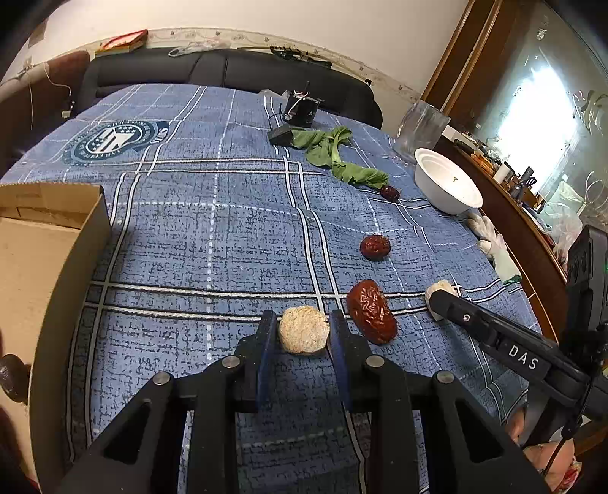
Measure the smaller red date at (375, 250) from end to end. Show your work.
Real size ≈ 2.3 cm
Opposite edges: (375, 234), (375, 261)
Size in the image = 261 - 234 = 27 px
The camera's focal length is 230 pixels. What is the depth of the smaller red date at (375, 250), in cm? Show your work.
Depth = focal length * real size / size in the image = 230 * 2.3 / 27 = 19.6 cm
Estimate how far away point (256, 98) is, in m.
0.425
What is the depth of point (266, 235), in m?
0.169
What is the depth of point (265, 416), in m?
0.095
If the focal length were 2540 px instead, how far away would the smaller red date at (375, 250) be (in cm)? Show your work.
Depth = focal length * real size / size in the image = 2540 * 2.3 / 27 = 216.4 cm
